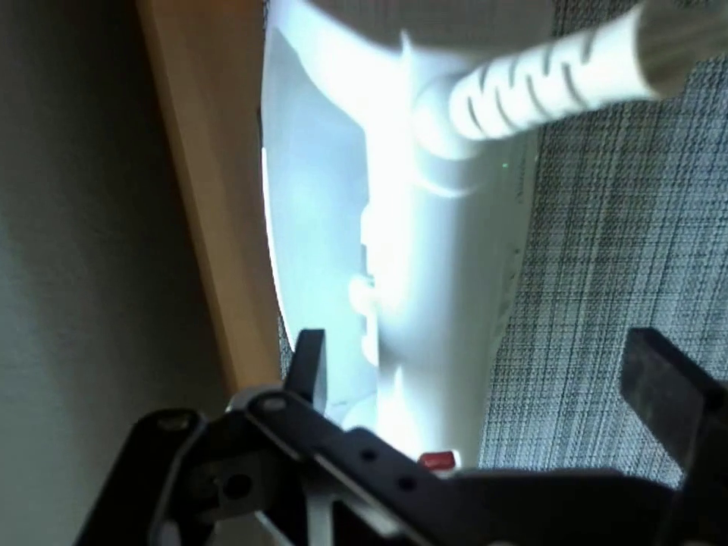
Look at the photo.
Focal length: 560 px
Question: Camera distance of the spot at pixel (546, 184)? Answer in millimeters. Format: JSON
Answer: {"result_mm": 259}

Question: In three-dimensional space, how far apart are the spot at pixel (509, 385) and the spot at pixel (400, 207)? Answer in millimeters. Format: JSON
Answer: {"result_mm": 205}

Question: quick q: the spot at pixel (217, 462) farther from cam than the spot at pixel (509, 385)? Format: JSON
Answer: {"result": false}

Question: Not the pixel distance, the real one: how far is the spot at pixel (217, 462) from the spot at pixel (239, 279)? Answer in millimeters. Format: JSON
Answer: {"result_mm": 177}

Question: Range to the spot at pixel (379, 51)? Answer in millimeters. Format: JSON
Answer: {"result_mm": 119}

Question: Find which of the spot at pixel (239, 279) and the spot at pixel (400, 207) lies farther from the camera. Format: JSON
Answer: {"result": "spot at pixel (239, 279)"}

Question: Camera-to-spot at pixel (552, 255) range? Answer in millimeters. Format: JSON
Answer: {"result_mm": 273}

